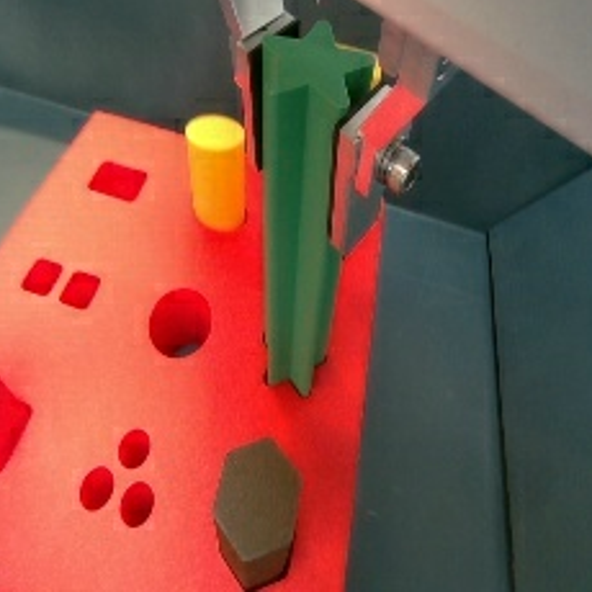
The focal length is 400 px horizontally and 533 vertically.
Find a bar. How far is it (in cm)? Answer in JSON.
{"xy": [299, 220], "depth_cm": 15.0}
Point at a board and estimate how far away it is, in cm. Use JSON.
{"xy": [240, 400], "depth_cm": 21.4}
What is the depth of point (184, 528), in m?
0.183
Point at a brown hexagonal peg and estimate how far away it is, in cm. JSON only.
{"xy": [256, 508], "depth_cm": 14.3}
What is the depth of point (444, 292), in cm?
32.4
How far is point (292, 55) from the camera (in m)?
0.124
